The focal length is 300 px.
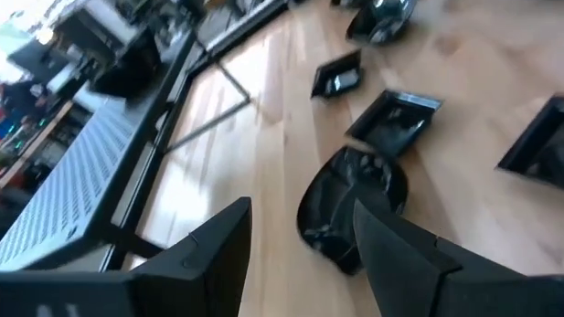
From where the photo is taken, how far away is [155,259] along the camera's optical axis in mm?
62

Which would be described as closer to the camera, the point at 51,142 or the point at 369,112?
the point at 369,112

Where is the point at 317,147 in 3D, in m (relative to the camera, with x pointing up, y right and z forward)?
(0.012, 0.039, 0.324)

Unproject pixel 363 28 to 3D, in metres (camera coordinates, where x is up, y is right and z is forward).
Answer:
(0.163, 0.102, 0.374)

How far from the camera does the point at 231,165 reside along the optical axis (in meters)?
0.408

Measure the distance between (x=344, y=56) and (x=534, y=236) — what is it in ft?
0.906

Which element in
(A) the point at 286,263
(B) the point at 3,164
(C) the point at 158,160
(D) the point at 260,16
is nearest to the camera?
(A) the point at 286,263

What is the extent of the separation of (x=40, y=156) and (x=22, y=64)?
41.48 inches

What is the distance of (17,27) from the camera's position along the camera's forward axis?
331.8 centimetres

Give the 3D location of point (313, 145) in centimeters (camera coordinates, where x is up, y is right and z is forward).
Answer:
(1.4, 3.5, 33.0)

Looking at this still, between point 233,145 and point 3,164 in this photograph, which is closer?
point 233,145

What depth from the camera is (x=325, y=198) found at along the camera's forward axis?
23.9 centimetres

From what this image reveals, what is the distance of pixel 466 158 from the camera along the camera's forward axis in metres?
0.217

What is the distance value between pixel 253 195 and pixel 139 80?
201 mm

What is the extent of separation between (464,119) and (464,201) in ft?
0.247

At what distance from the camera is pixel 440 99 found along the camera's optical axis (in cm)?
26.5

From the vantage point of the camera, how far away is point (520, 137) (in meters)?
0.191

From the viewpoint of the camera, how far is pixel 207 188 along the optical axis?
40.7cm

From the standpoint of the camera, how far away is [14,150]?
3.169m

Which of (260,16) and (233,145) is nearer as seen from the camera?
(233,145)

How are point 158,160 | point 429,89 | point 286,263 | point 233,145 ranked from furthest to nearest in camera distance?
point 158,160 → point 233,145 → point 429,89 → point 286,263

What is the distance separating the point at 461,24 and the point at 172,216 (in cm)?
42.5

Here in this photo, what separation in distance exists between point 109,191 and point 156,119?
9.2 cm
